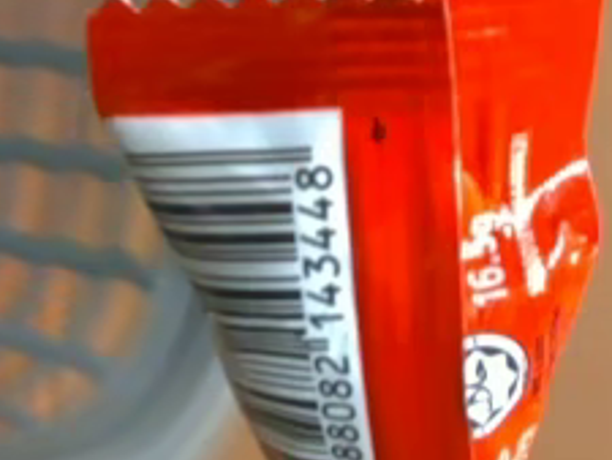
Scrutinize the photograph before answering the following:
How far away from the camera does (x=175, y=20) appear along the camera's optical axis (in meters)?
0.065

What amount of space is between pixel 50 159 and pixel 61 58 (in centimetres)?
3.6

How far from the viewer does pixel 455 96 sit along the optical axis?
6.2 centimetres

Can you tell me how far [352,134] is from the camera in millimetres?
64

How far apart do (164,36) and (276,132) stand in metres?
0.010

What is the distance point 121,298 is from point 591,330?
305 millimetres

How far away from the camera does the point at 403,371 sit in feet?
0.227

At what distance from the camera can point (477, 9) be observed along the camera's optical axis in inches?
2.42

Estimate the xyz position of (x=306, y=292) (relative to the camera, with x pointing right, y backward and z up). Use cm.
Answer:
(0.0, -6.9, -0.5)

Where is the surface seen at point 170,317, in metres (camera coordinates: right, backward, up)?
(-0.044, -0.303, -0.029)

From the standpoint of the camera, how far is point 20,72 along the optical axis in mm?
331

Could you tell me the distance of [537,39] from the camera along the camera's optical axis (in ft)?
0.210

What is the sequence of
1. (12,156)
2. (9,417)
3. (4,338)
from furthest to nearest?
1. (12,156)
2. (4,338)
3. (9,417)

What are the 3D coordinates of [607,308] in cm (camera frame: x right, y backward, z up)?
(17.9, -50.3, -4.7)

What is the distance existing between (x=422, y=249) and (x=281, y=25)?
19 millimetres

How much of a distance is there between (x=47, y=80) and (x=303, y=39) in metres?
0.282

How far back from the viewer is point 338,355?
7.0cm

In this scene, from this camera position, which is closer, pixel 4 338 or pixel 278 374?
pixel 278 374

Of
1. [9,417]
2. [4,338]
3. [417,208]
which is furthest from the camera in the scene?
[4,338]

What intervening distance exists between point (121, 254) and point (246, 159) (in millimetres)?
255

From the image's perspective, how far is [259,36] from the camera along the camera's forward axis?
0.209 ft

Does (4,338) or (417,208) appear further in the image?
(4,338)
